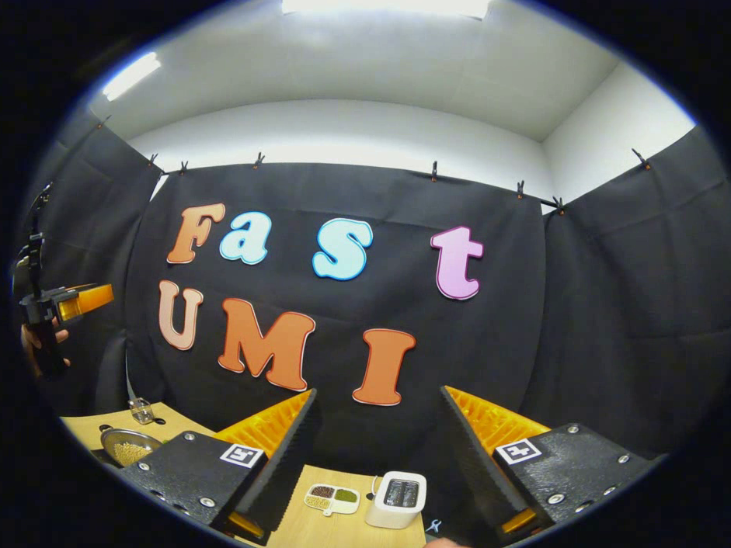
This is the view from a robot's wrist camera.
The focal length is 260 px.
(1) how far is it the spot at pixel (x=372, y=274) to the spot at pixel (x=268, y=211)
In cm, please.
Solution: 39
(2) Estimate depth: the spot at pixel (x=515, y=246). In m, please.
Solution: 0.68
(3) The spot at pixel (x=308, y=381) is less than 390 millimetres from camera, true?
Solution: no
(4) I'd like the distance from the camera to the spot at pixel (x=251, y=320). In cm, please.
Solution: 64
